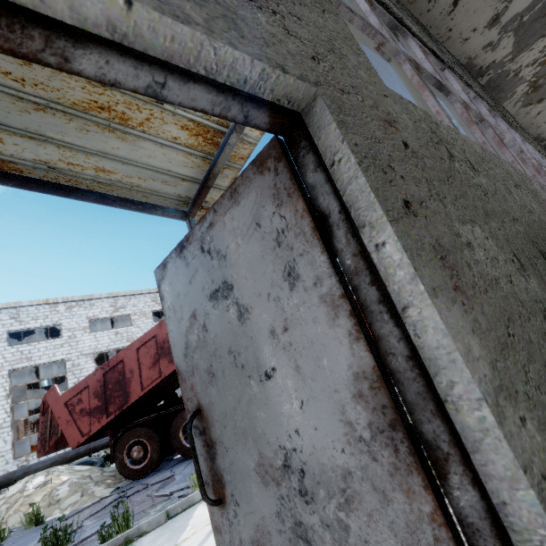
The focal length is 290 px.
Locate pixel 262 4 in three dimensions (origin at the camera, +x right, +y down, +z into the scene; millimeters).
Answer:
(-43, -1048, 1138)

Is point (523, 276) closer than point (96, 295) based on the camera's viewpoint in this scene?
Yes

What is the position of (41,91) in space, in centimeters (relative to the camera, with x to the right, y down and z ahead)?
(-126, -98, 156)

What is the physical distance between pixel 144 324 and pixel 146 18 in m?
25.0

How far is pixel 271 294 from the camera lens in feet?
3.73

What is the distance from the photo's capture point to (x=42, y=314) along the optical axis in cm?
1968

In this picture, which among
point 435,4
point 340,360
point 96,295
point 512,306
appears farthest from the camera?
point 96,295

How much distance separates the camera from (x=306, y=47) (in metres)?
1.20

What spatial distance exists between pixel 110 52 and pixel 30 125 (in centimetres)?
148

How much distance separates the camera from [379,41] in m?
2.71

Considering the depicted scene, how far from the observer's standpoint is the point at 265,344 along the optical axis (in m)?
1.15

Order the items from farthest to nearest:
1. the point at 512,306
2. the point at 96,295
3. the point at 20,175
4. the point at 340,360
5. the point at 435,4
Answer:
the point at 96,295 → the point at 435,4 → the point at 20,175 → the point at 512,306 → the point at 340,360

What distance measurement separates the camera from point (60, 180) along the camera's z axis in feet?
6.83

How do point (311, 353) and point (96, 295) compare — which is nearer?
point (311, 353)

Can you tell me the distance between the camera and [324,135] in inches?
40.7

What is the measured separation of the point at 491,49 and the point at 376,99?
9228mm

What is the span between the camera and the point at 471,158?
6.91 ft

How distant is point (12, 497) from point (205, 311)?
1077 cm

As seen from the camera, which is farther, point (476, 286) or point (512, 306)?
point (512, 306)

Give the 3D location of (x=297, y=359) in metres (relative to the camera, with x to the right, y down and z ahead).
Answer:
(0.09, 0.32, 1.05)

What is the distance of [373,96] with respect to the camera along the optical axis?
1.42 metres

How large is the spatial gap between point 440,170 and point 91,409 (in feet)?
32.1

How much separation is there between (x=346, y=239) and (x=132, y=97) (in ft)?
5.16
